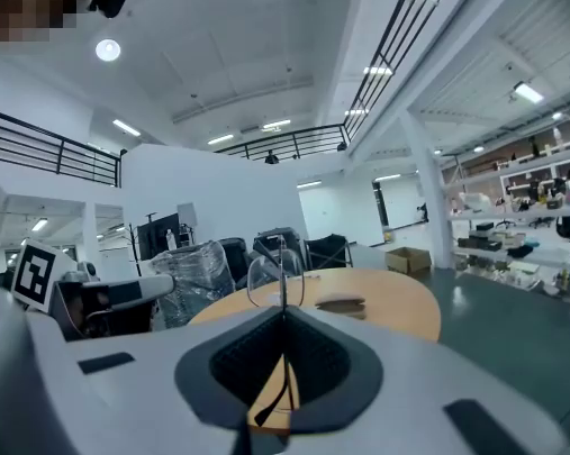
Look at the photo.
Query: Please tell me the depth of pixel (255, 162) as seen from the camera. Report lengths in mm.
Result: 2842 millimetres
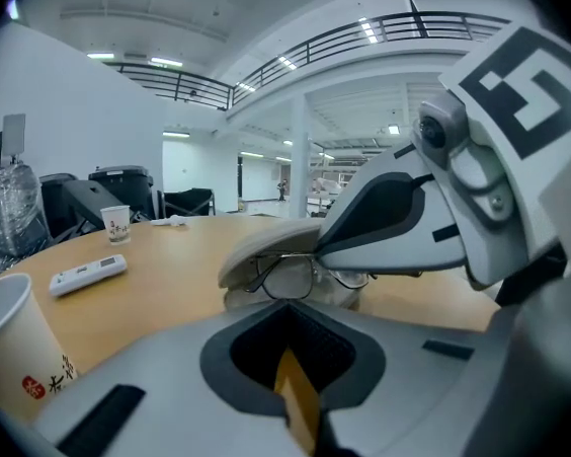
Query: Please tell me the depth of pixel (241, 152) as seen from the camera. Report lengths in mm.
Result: 4494 millimetres
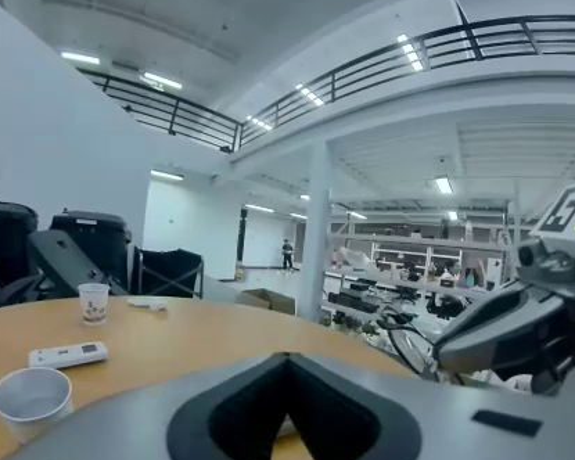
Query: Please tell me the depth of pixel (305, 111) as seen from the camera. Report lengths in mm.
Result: 3235 millimetres
